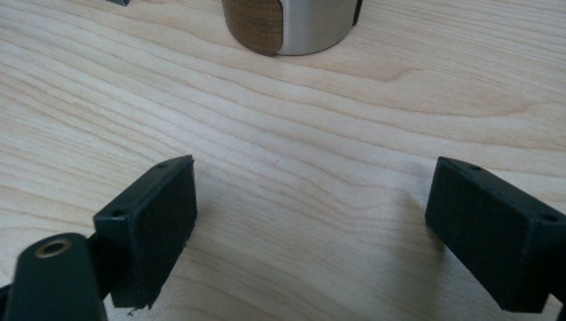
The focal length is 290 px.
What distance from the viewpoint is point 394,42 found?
5.60 inches

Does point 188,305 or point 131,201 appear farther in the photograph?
point 188,305

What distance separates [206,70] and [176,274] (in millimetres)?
89

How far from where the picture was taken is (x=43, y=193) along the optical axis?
108 mm

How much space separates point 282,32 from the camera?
4.90 inches

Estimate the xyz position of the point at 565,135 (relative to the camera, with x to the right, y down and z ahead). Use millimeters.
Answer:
(115, -10, 117)

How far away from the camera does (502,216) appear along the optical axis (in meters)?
0.063

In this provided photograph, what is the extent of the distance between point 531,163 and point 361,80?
0.074m

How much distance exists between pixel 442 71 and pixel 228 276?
0.127 meters

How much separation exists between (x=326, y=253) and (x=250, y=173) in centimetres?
4.0

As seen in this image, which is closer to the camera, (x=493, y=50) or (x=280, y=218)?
(x=280, y=218)

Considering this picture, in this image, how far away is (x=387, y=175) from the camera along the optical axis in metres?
0.109

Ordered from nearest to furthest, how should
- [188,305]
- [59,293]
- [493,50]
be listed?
1. [59,293]
2. [188,305]
3. [493,50]

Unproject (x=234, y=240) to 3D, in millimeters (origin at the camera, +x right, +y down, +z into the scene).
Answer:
(-17, 27, 99)

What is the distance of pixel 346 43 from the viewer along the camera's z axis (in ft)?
0.467

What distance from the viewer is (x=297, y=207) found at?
104mm

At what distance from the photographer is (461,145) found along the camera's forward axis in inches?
4.54
